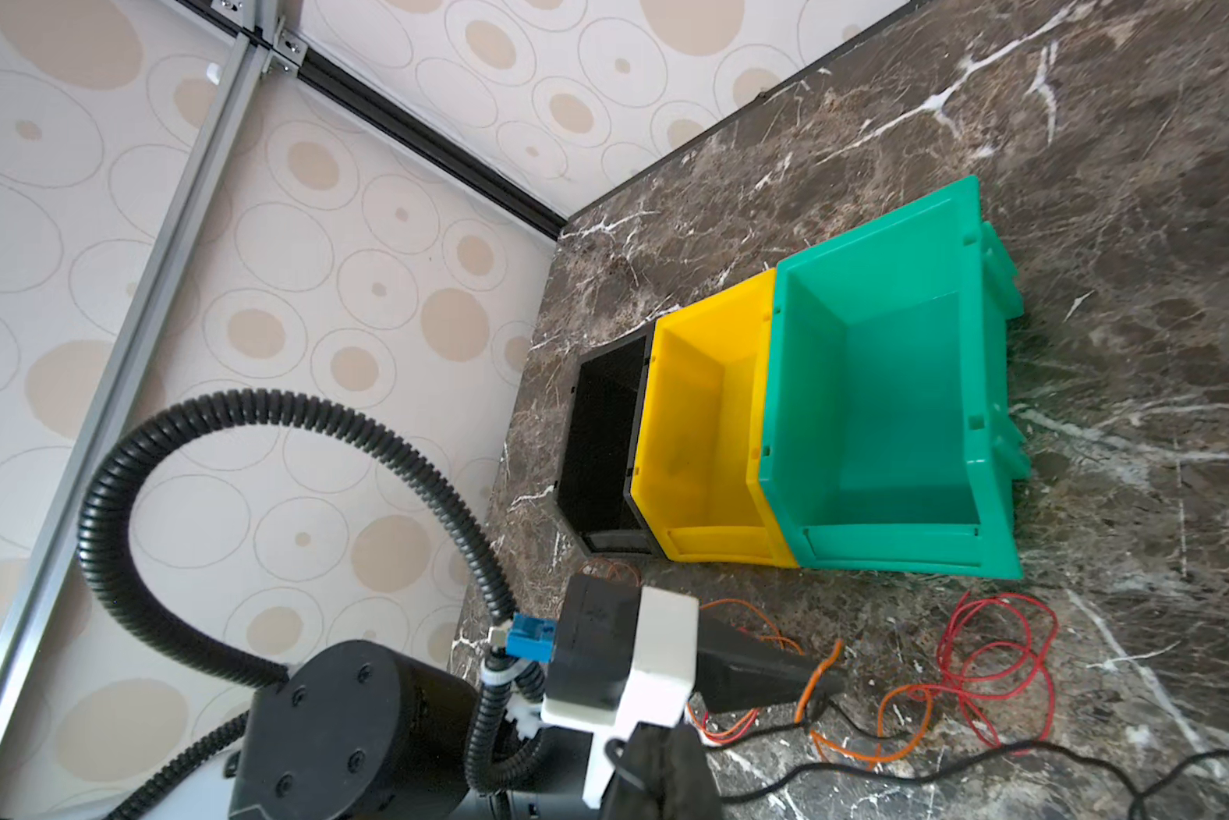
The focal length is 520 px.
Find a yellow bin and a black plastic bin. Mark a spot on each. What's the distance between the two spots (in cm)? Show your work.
Yellow bin: at (694, 486), depth ≈ 42.7 cm
Black plastic bin: at (596, 505), depth ≈ 50.7 cm
Offset in the image plane ≈ 9.3 cm
Depth offset = 50.7 - 42.7 = 8.0 cm
Straight-line distance = sqrt(offset in the image plane^2 + depth offset^2) = sqrt(9.3^2 + 8.0^2) = 12.3 cm
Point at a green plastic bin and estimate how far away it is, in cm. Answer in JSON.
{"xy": [892, 463], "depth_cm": 33.0}
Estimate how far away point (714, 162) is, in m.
0.575
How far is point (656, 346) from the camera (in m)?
0.422
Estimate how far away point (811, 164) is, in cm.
46.1
